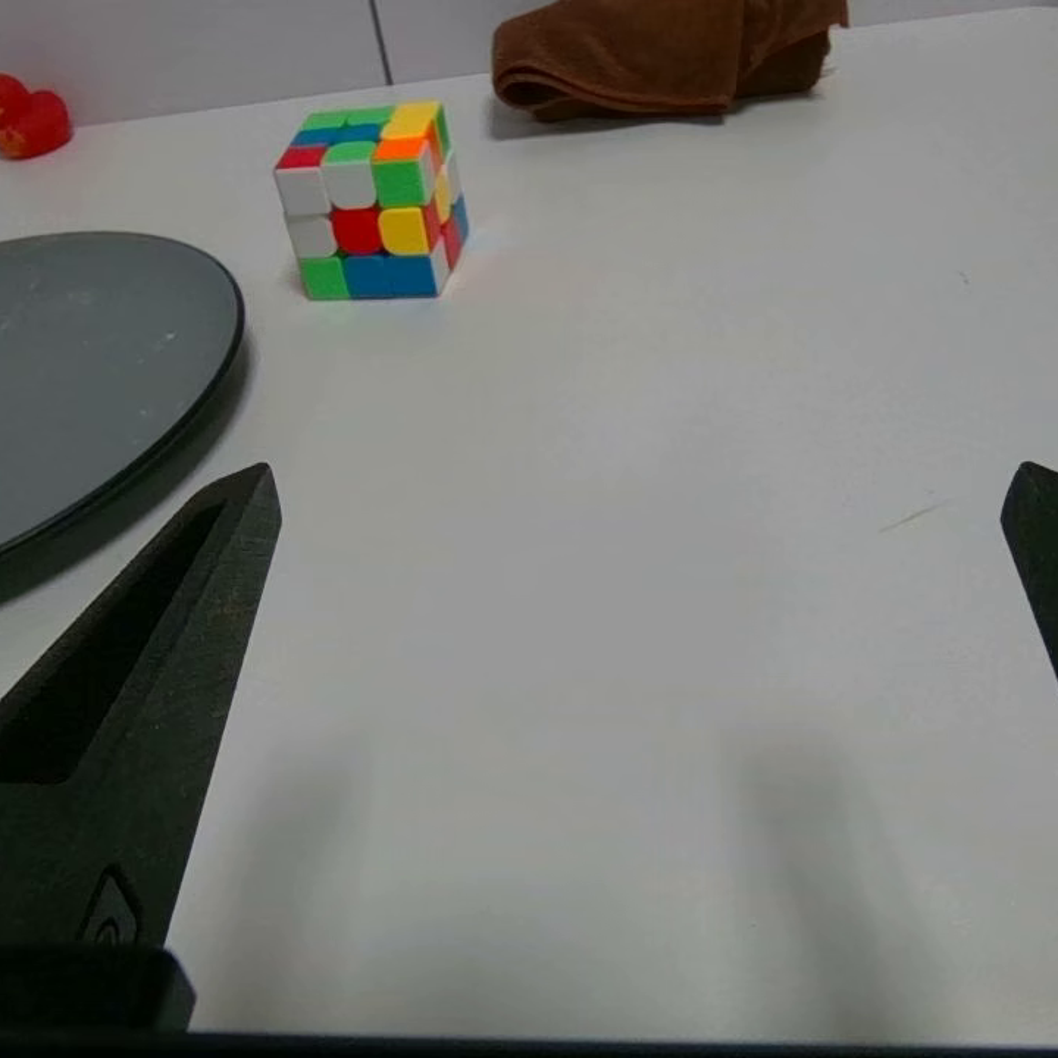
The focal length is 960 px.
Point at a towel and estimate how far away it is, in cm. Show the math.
Pixel: (597, 56)
Endpoints: (492, 60), (822, 60)
Size in pixels = 822 - 492 = 330 px
Actual size ≈ 16.9 cm
Depth = focal length * actual size / size in pixels = 960 * 16.9 / 330 = 49.2 cm
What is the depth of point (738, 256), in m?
0.38
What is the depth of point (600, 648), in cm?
23.5
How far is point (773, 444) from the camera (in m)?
0.29
